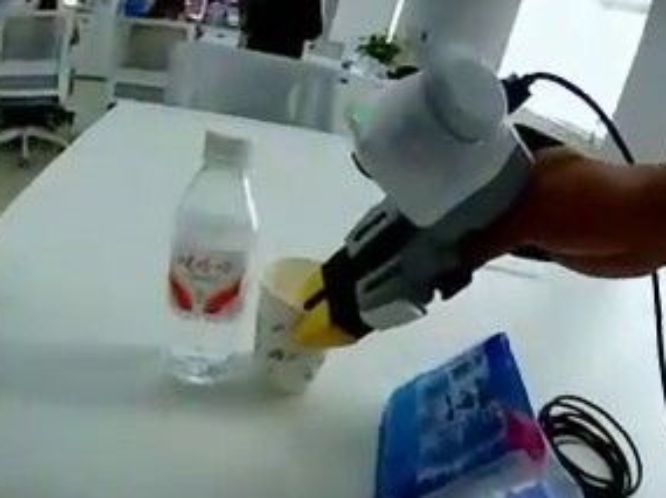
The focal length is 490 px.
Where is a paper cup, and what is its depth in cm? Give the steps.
Pixel: (288, 365)
Edges: (289, 258), (289, 393)
Size in pixels = 393 - 258 = 135 px
Real size: about 9.6 cm
Distance from the camera = focal length * real size / size in pixels = 490 * 9.6 / 135 = 34.8 cm
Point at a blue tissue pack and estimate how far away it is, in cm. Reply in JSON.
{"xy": [466, 452], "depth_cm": 26.3}
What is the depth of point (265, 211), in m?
0.623
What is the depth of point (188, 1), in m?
2.671
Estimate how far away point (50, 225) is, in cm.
45.6
